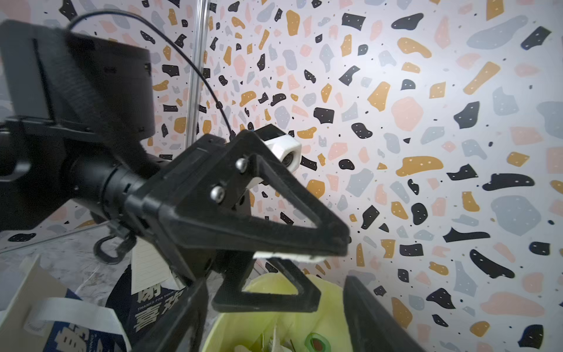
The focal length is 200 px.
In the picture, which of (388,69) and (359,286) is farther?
(388,69)

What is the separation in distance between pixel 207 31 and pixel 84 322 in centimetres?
78.5

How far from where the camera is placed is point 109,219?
0.143 m

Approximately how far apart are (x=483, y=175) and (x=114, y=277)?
0.849m

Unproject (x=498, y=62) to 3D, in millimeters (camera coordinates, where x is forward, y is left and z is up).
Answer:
(315, -354, 168)

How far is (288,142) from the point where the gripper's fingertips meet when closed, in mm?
110

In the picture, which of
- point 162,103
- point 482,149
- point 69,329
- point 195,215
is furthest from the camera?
point 162,103

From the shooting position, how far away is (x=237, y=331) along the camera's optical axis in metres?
0.261

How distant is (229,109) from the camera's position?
0.694 meters

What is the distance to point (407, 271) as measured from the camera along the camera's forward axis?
1.406 feet

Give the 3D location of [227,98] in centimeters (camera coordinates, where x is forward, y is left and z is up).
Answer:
(69.3, 17.7, 25.0)

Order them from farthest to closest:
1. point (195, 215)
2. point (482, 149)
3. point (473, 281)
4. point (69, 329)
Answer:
point (473, 281), point (482, 149), point (69, 329), point (195, 215)

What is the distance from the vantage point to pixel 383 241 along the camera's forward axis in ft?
1.482

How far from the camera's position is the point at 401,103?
398mm

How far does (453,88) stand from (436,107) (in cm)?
3.6

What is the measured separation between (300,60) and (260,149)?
49.1 centimetres

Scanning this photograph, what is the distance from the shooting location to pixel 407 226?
41.8 centimetres

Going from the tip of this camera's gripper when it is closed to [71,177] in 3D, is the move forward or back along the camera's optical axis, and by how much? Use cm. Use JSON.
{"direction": "forward", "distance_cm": 4.0}

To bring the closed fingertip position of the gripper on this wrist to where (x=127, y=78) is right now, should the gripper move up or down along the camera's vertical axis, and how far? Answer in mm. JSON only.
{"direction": "up", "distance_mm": 103}

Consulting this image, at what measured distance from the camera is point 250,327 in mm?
280

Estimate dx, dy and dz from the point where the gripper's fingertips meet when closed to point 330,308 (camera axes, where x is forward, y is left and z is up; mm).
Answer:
(216, -84, -146)

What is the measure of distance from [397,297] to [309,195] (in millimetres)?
499

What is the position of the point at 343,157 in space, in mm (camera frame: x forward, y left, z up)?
(483, -161, 41)

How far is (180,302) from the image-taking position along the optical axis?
7.5cm

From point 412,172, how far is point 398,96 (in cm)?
14.6

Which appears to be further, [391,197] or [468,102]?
[391,197]

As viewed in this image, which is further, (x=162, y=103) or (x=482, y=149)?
(x=162, y=103)
